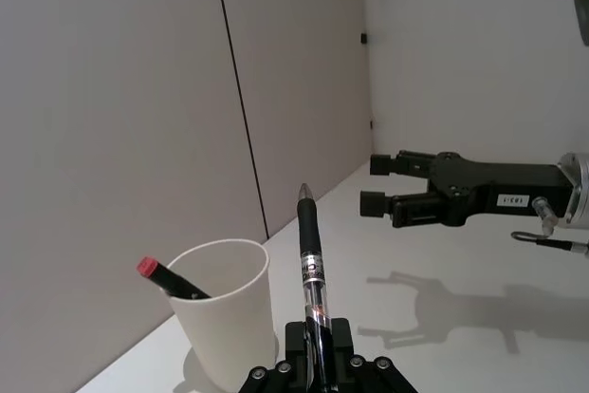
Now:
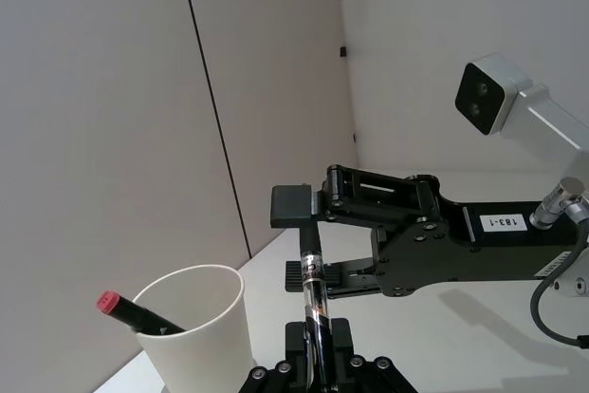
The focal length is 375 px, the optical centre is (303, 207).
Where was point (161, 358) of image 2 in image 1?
[190, 321]
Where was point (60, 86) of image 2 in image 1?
[99, 67]
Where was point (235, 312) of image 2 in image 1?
[259, 284]
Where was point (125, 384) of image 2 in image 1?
[152, 349]
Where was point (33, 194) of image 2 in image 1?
[74, 167]
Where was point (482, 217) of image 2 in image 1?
[499, 195]
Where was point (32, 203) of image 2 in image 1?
[73, 176]
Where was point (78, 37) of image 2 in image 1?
[116, 20]
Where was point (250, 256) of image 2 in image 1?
[268, 236]
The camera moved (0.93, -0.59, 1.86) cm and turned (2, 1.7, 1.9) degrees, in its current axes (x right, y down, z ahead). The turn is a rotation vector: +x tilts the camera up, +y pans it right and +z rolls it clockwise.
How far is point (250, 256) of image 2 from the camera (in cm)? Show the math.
Same point in image 1: (268, 236)
Lens distortion: small
Without the rotation = (268, 236) rotated by (-2, -1.7, -1.9) degrees = (258, 251)
Parallax in x = 258 - 250 = 8 px, too small to triangulate
Depth: about 55.1 cm
